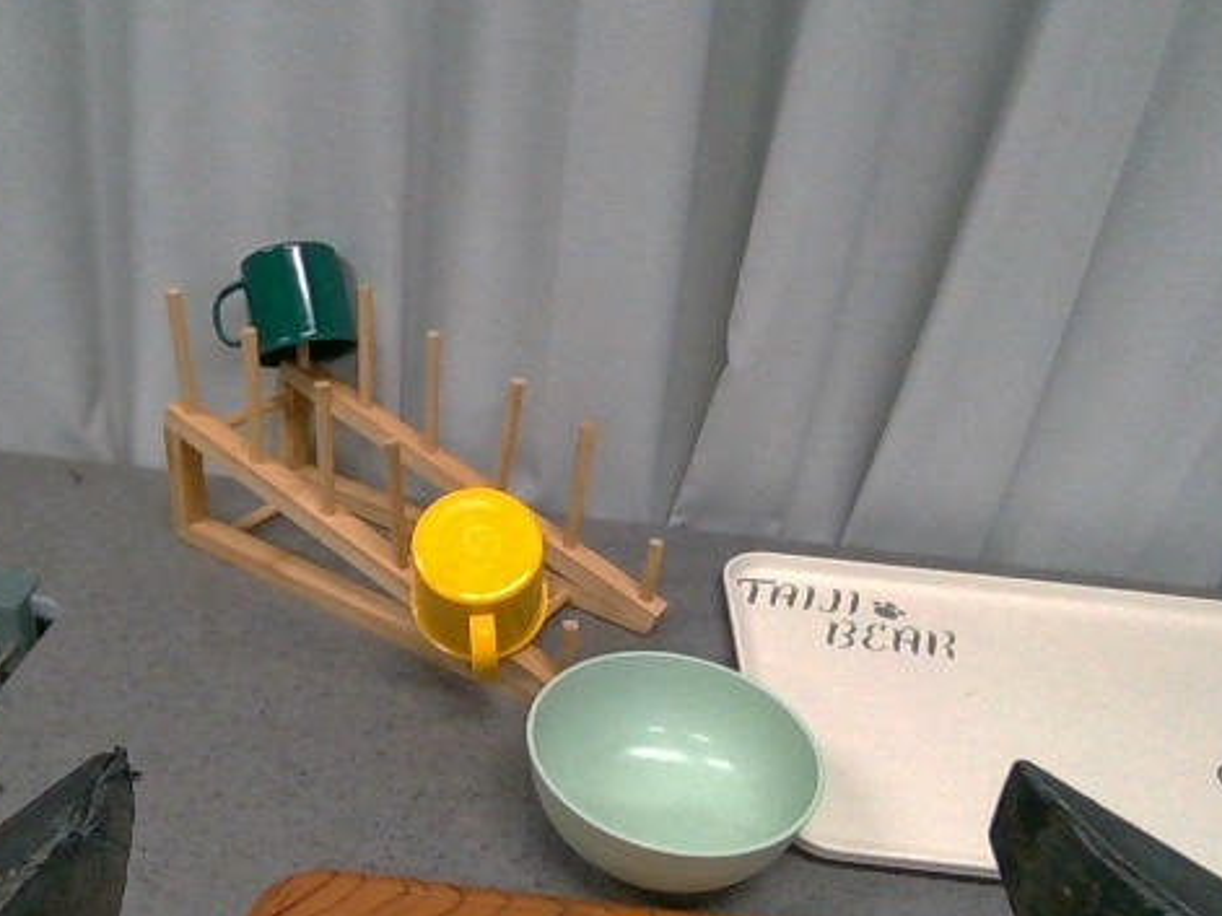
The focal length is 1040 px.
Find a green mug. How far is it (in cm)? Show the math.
Position in the image: (294, 284)
Edge pixels: (276, 246), (287, 357)
Apparent size = sqrt((287 - 276)^2 + (357 - 246)^2) = 112 px
Real size ≈ 7.3 cm
Distance from the camera = focal length * real size / apparent size = 1040 * 7.3 / 112 = 67.8 cm
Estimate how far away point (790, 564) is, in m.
0.72
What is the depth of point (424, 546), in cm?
52.7
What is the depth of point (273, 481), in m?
0.64
